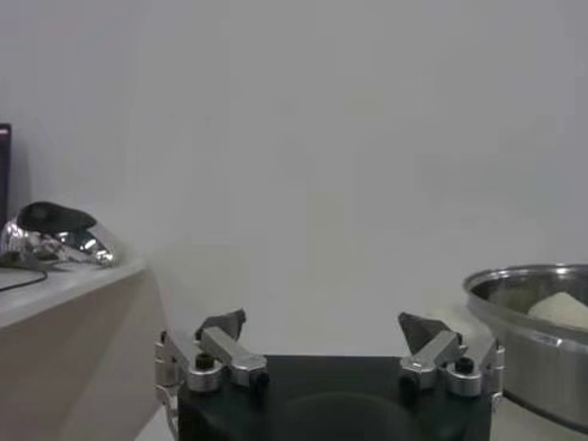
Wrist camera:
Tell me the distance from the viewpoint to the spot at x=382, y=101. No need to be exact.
roughly 0.68 meters
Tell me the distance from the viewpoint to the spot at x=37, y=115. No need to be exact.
roughly 0.77 meters
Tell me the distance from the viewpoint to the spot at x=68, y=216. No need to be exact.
roughly 0.70 meters
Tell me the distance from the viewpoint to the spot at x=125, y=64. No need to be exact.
roughly 0.74 meters
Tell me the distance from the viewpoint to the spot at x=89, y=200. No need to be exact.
roughly 0.76 meters
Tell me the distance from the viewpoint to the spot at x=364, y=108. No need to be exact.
roughly 0.68 meters
